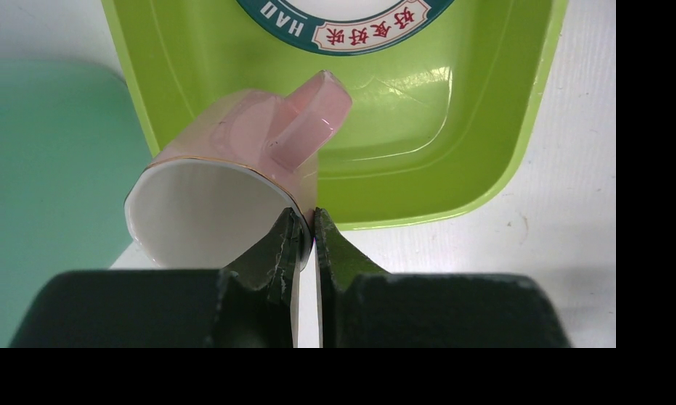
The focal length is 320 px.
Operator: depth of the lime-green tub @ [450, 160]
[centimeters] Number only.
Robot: 27.9
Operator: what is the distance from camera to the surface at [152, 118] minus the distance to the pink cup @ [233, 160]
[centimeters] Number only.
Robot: 11.0
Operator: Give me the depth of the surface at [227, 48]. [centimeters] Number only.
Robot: 28.2
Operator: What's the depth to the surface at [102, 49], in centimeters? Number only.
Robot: 29.0
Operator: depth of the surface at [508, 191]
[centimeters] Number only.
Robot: 31.5
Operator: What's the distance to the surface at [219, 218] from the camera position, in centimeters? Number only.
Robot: 17.1
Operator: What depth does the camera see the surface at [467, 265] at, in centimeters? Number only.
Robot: 35.4
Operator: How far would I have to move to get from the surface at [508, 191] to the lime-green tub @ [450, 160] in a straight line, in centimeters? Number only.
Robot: 8.8
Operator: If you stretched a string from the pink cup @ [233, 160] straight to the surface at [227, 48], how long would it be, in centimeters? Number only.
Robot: 20.1
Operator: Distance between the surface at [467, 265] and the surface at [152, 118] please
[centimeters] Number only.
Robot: 34.8
